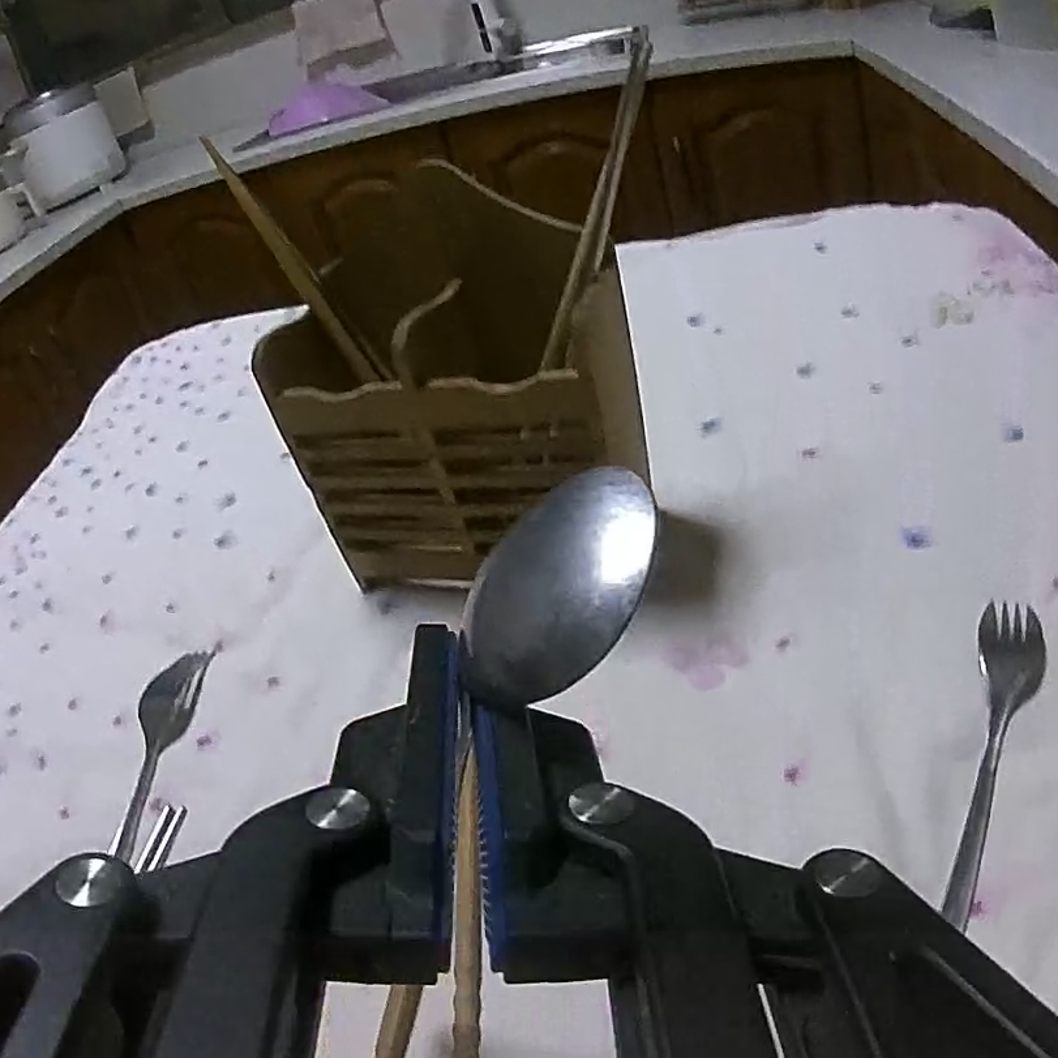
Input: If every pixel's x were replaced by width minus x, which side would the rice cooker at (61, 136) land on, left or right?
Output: right
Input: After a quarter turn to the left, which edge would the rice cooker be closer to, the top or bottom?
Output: bottom
